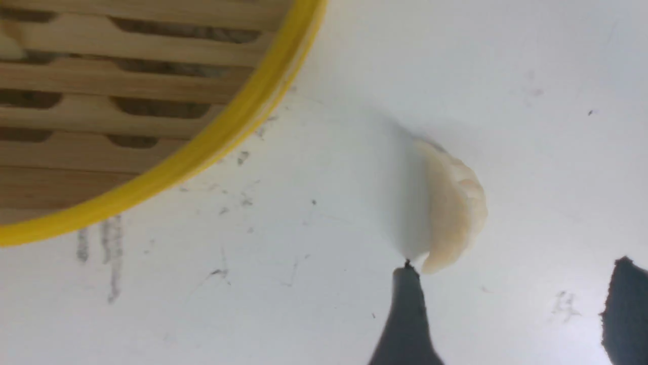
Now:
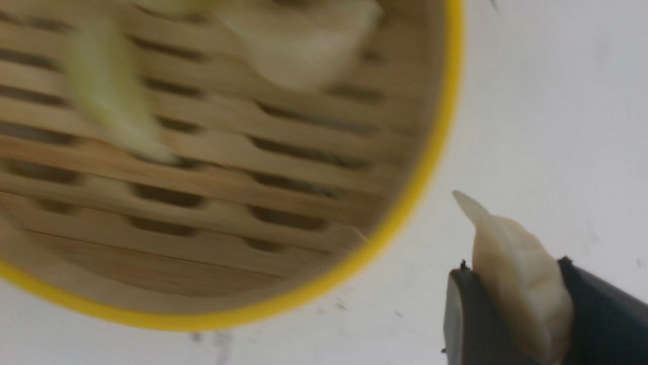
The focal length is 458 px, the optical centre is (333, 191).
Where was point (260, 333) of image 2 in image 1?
[173, 247]
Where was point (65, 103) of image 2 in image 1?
out of view
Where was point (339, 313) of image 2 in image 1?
[258, 215]
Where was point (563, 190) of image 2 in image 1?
[504, 39]
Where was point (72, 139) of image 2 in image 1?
out of view
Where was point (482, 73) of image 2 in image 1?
out of view
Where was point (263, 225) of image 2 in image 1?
[125, 118]
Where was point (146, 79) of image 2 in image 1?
out of view
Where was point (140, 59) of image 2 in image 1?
out of view
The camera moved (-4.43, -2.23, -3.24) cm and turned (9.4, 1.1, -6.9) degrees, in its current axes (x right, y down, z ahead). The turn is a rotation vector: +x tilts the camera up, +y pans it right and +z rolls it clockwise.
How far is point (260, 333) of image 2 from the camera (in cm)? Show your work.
Same point in image 1: (173, 247)
Lens distortion: small
Without the rotation = (173, 247) rotated by (-9.4, -1.1, 6.9) degrees = (147, 305)
Shift in x = 147 - 260 = -113 px
Pixels from centre = 147 - 333 = -186 px
Depth = (focal length * move right - pixels from centre * move ahead) / shift = (458 * (-4.43) - (-186) * (-3.24)) / (-113) = (-2028.94 - 602.64) / (-113) = -2631.58 / (-113) = 23.3 cm
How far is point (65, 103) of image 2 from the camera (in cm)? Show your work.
Same point in image 1: out of view, so can't triangulate
Estimated depth ~ 19.1 cm
